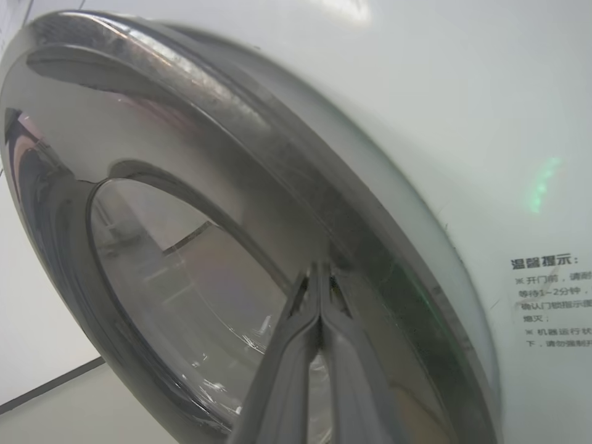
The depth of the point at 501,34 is 8 cm.
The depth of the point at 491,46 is 8 cm.
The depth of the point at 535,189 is 9 cm.
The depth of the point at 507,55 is 8 cm.
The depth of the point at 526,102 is 8 cm.
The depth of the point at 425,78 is 9 cm.
